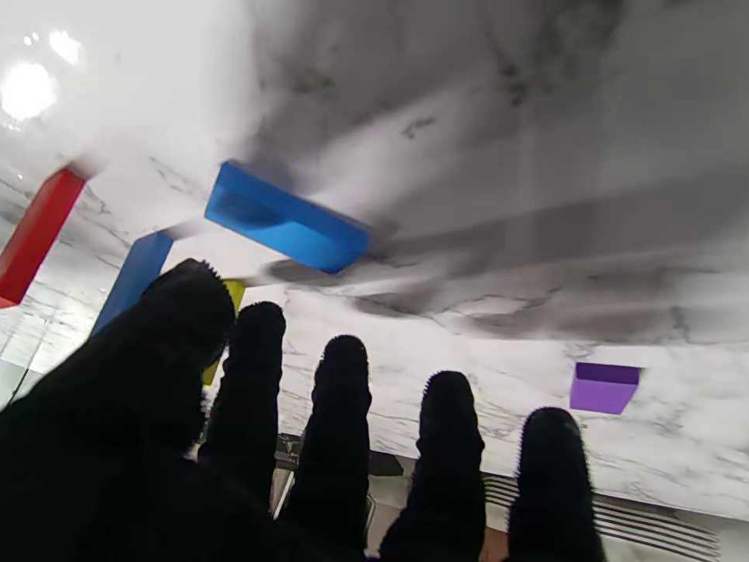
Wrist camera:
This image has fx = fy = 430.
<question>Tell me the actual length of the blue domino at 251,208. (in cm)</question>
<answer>around 4.3 cm</answer>
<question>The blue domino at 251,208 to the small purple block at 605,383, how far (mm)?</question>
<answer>Roughly 143 mm.</answer>
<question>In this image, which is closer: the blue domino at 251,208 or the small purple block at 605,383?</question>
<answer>That would be the blue domino.</answer>
